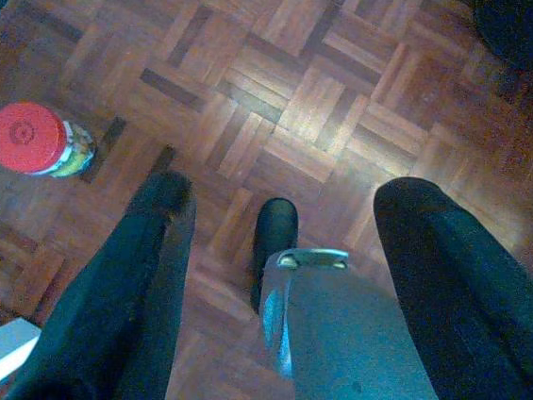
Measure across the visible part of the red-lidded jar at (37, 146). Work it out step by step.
Actual span ≈ 9.2 cm
Endpoints: (25, 172), (54, 113)
Span in the image = √((54 − 25)² + (172 − 113)²) = 66 px
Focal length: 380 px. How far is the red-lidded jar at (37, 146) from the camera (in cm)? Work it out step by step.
Distance from the camera = focal length × actual span ÷ span in the image = 380 × 9.2 ÷ 66 = 53.0 cm
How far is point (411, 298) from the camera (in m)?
0.083
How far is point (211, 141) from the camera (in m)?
0.670
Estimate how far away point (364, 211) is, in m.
0.669
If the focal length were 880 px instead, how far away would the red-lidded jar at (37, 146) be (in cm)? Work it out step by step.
Distance from the camera = focal length × actual span ÷ span in the image = 880 × 9.2 ÷ 66 = 122.7 cm
